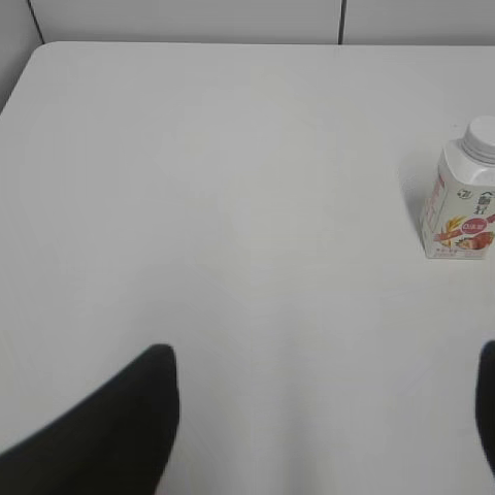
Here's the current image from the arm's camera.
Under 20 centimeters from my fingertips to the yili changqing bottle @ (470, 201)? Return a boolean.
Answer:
False
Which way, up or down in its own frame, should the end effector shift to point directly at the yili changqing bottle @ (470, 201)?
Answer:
Down
